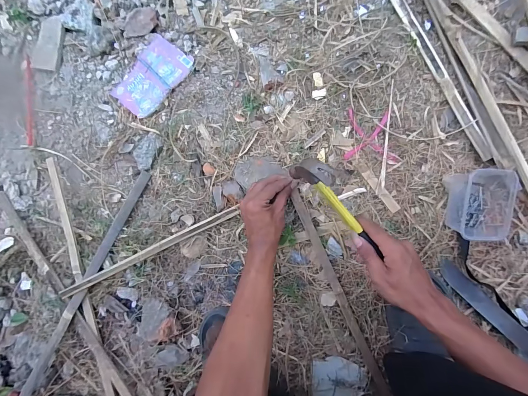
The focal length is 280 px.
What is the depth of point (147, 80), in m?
0.552
